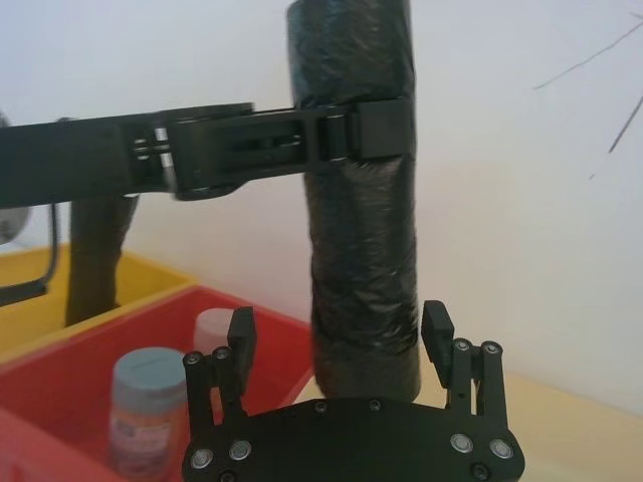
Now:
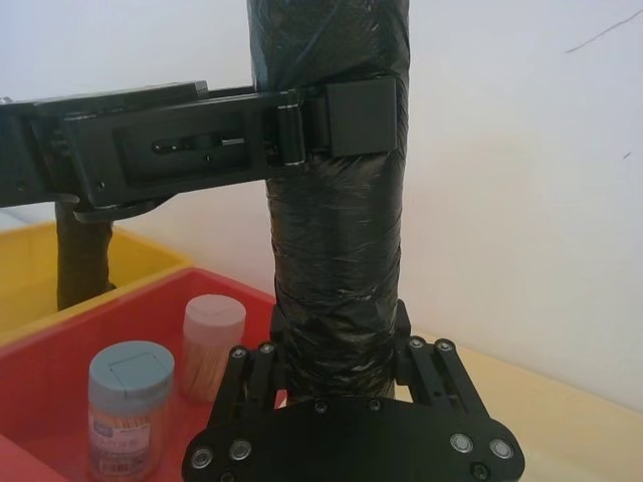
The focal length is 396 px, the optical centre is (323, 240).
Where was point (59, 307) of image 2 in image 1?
[68, 324]
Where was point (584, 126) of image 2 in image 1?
[555, 149]
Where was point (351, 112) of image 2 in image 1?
[379, 123]
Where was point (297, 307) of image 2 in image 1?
[330, 283]
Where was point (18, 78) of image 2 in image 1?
[30, 111]
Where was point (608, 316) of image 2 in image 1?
[587, 321]
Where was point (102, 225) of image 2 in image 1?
[114, 244]
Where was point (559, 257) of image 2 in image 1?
[540, 267]
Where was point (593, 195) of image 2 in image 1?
[566, 210]
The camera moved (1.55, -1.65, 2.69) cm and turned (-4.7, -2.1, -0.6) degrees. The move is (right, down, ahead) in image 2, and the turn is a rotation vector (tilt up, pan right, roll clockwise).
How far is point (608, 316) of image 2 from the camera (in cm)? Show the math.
Same point in image 1: (587, 321)
Lens distortion: small
Corrected for the turn = (587, 321) rotated by (4.7, 2.1, 0.6) degrees = (604, 292)
Shift in y = 292 − 316 = -24 px
Pixels from centre = 292 − 240 = 52 px
Depth = (focal length × move down − pixels from centre × move ahead) ÷ shift = (396 × (-1.65) − 52 × 2.69) ÷ (-24) = (-653.4 − 139.88) ÷ (-24) = -793.28 ÷ (-24) = 33.1 cm
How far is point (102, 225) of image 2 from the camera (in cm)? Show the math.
Same point in image 1: (114, 244)
Lens distortion: small
Corrected for the turn = (114, 244) rotated by (4.7, 2.1, 0.6) degrees = (132, 210)
Shift in x = 132 − 102 = 30 px
Pixels from centre = 132 − 323 = -191 px
Depth = (focal length × move right − pixels from centre × move ahead) ÷ shift = (396 × 1.55 − (-191) × 2.69) ÷ 30 = (613.8 − (-513.79)) ÷ 30 = 1127.59 ÷ 30 = 37.6 cm
